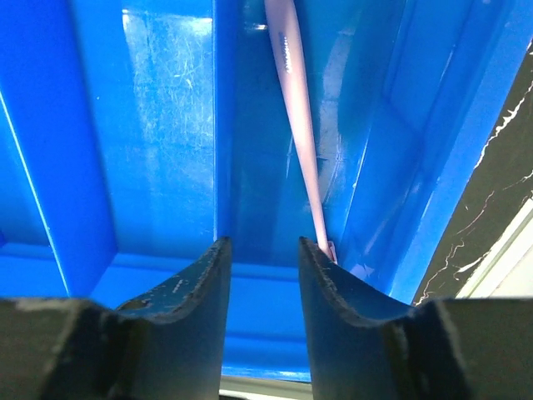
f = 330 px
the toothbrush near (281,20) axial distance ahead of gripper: 8.1 centimeters
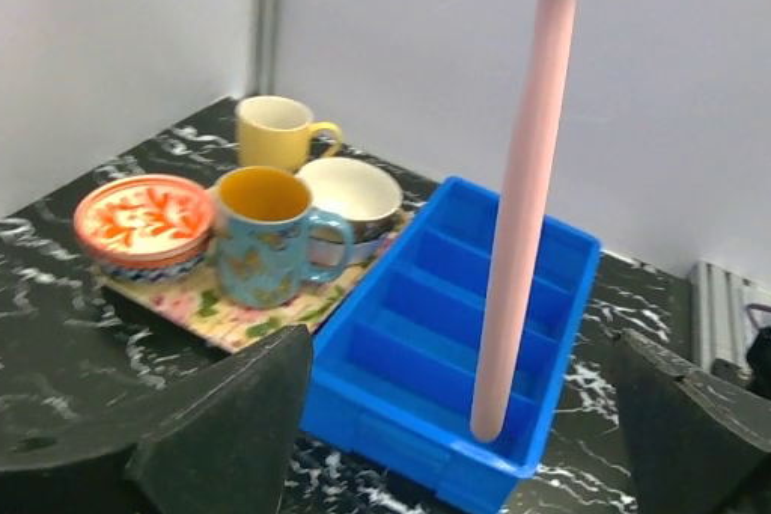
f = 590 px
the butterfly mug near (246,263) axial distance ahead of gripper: 26.6 centimeters
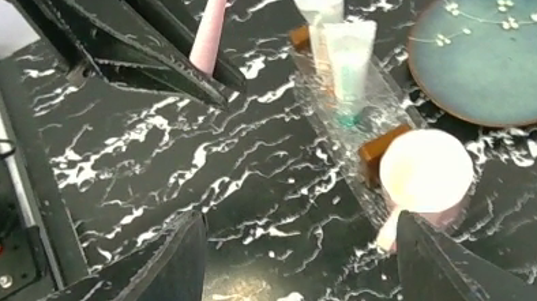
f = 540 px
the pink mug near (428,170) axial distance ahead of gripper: 22.6 centimeters
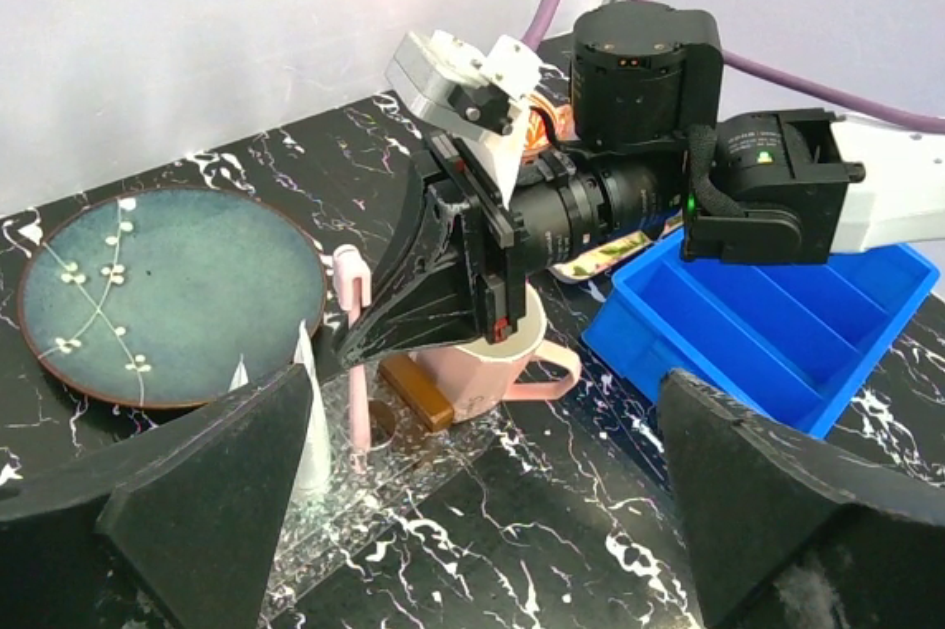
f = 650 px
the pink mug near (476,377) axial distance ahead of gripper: 15.4 centimeters
